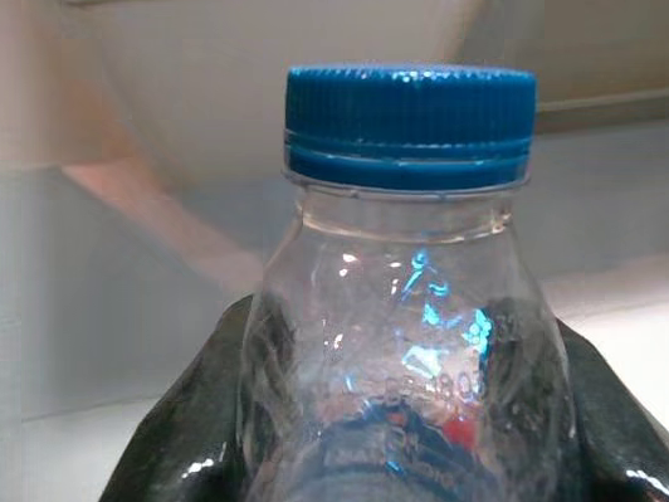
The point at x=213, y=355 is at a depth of 7.1 cm.
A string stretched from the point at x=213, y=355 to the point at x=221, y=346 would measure 0.2 cm.
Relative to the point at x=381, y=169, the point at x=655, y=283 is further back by 70.3 cm.
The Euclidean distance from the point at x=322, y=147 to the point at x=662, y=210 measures 90.1 cm.
